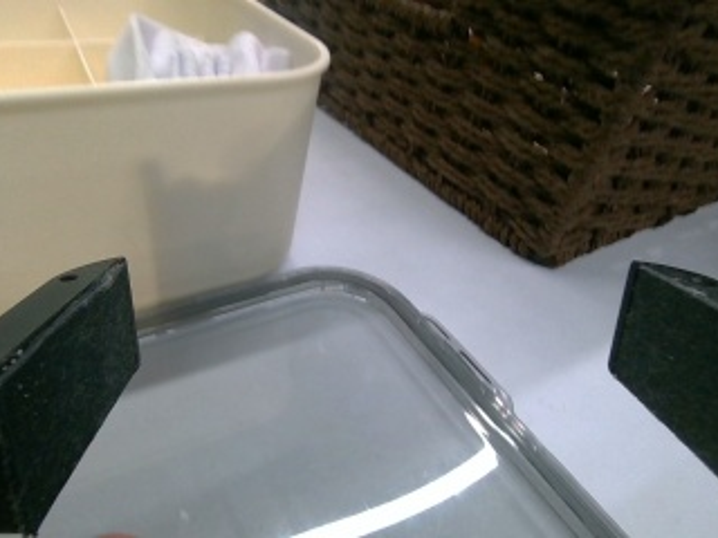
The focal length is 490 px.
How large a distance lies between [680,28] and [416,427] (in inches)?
5.38

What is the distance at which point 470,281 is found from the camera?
19.4 cm

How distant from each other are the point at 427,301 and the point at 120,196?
10.9cm

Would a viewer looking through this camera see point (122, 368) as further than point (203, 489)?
No

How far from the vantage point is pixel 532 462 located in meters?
0.135

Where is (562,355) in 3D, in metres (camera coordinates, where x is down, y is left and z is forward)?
(0.029, -0.069, 0.170)

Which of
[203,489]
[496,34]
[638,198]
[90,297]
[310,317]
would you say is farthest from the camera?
[638,198]

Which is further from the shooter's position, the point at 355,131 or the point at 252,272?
the point at 355,131

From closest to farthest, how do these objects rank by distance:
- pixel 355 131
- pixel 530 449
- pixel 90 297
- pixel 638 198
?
pixel 90 297
pixel 530 449
pixel 638 198
pixel 355 131

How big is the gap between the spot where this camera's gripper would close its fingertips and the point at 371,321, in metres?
0.057

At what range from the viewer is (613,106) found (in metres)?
0.164

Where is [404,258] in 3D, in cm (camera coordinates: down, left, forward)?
(-0.4, -1.8, 19.9)

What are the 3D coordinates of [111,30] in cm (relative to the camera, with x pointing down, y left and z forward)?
(-13.0, 13.5, 25.3)

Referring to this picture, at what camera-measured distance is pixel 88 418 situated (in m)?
0.070

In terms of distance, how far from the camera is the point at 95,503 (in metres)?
0.108

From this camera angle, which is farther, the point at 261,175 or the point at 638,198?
the point at 638,198

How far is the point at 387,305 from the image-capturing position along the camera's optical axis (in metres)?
0.173

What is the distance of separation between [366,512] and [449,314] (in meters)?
0.079

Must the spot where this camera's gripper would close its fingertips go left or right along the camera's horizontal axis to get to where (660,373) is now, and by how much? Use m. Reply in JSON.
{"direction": "right", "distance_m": 0.047}

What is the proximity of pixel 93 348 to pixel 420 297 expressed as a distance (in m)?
0.127

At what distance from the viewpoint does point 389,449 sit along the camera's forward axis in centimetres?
13.2

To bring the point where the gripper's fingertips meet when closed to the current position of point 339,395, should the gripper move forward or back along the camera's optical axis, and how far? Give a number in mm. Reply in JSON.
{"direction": "forward", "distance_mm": 30}

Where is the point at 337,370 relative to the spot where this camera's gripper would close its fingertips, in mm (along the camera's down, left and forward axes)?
(29, 8, 37)

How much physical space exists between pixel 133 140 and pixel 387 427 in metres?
0.100

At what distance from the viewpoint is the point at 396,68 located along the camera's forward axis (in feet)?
0.794

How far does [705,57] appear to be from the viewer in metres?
0.167

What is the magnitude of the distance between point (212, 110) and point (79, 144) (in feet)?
0.105
